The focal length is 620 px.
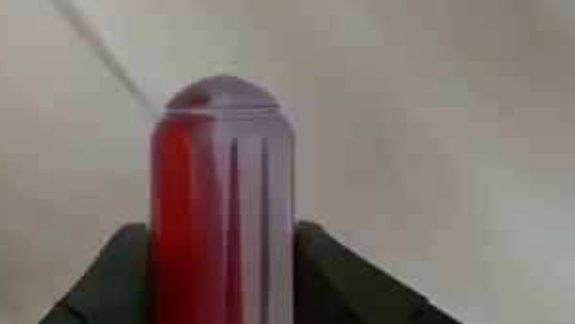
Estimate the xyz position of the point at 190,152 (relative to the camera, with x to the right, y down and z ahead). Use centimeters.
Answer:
(-1.4, -0.1, 8.9)

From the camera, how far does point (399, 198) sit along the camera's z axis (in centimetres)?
15.2

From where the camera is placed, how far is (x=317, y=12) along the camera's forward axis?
15.4 cm

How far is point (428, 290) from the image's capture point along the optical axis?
151 millimetres

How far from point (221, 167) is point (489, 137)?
0.294 feet

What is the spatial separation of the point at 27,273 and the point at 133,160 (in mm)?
35

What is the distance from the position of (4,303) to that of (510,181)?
0.398 ft

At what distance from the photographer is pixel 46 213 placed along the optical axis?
0.444ft

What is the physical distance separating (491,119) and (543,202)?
2.3 centimetres

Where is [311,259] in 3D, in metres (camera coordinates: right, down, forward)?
(0.003, 0.014, 0.090)

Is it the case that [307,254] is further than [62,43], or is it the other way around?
[62,43]

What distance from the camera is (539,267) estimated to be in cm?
15.7

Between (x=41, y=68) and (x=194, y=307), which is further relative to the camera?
(x=41, y=68)

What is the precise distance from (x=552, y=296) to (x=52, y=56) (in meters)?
0.130

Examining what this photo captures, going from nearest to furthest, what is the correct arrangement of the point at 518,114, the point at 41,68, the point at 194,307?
the point at 194,307, the point at 41,68, the point at 518,114

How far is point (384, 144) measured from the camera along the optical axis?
0.503 ft

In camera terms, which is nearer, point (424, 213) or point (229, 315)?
point (229, 315)

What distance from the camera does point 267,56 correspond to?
0.492 ft

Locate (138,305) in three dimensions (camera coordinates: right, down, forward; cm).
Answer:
(-1.8, 1.7, 7.2)

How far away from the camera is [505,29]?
0.534 ft

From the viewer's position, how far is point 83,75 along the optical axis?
0.140 metres

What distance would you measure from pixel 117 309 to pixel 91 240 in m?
0.072

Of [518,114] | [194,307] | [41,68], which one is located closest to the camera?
[194,307]
